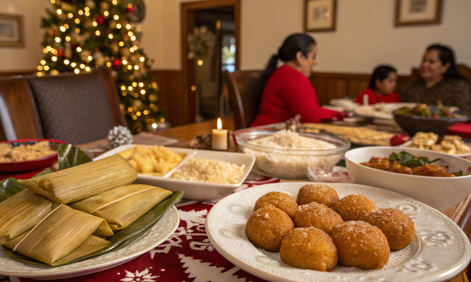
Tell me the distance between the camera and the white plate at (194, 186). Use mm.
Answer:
around 757 millimetres
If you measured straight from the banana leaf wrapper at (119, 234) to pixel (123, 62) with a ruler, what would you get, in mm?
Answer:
around 2805 millimetres
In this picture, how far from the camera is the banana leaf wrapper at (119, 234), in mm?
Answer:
around 609 millimetres
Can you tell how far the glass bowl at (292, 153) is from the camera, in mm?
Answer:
around 892 millimetres
